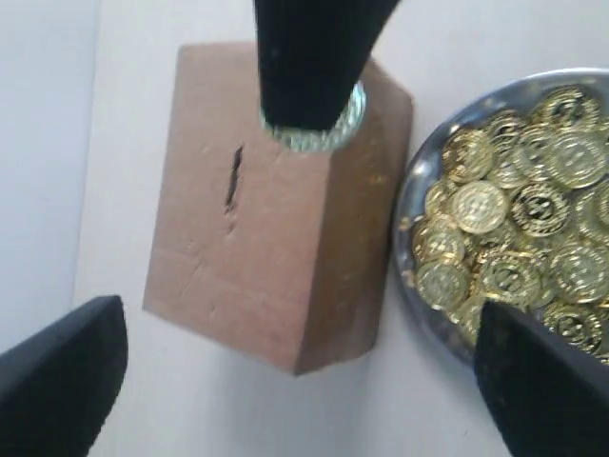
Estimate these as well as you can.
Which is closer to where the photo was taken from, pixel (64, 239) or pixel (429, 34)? pixel (429, 34)
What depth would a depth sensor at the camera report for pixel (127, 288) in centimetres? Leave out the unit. 50.2
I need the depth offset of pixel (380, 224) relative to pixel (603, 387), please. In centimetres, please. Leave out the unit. 23.9
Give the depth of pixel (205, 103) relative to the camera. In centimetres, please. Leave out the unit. 31.2
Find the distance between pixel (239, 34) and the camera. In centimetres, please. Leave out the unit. 44.4
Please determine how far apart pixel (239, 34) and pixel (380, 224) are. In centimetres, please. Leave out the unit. 24.3
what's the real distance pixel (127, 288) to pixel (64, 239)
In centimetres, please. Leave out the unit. 11.1
